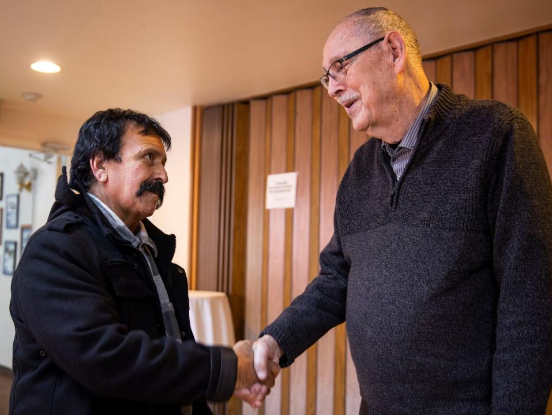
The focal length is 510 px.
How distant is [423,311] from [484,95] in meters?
2.07

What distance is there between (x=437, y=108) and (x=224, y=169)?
284 centimetres

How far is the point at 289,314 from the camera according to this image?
1.73m

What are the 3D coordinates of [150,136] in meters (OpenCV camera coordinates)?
(-0.45, -0.26, 1.85)

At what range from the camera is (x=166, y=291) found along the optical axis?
5.77ft

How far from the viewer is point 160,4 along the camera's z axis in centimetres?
254

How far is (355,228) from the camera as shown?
1.59 meters

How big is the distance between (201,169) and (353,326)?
9.82 feet

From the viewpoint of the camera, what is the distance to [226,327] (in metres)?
3.80

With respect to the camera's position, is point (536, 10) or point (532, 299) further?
point (536, 10)

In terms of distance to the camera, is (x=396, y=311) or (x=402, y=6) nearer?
(x=396, y=311)

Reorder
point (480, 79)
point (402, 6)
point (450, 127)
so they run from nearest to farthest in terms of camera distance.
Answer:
point (450, 127) → point (402, 6) → point (480, 79)

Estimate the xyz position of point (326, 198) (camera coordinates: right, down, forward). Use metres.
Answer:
(0.35, -0.06, 3.60)

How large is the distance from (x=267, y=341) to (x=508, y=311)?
0.76 metres

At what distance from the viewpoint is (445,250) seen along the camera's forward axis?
1.30 metres

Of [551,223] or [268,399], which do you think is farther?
[268,399]

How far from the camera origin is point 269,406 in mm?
3838

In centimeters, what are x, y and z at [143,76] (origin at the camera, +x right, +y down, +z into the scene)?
(-94, -93, 365)

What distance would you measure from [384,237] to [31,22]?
2378 millimetres

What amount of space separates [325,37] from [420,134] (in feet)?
5.44

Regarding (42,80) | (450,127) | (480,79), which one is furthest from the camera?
(42,80)

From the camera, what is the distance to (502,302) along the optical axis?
122 cm

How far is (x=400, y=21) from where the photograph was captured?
160cm
